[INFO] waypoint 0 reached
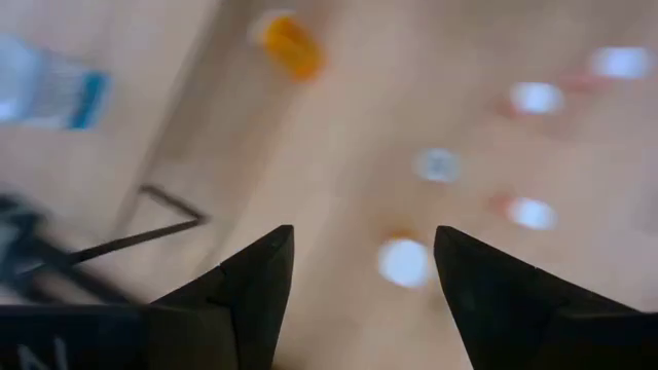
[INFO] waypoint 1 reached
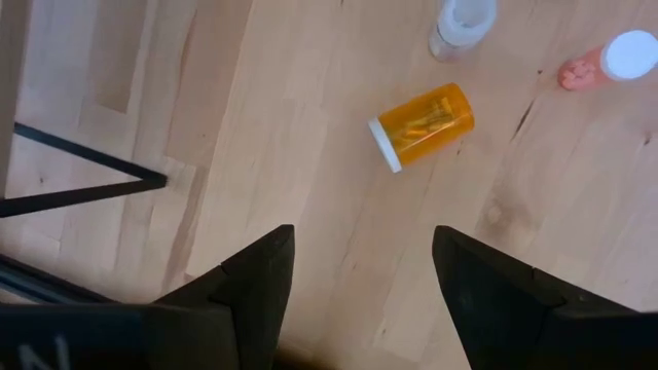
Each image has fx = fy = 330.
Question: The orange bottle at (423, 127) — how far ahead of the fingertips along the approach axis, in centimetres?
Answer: 14.1

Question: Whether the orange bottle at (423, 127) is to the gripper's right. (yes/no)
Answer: yes

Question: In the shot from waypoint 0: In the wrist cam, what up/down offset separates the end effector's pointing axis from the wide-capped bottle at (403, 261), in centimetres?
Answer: 11.5 down

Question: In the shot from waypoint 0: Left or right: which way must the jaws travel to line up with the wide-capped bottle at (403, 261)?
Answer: right

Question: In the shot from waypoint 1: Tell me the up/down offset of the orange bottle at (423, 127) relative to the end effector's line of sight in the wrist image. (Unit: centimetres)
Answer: 1.6 up

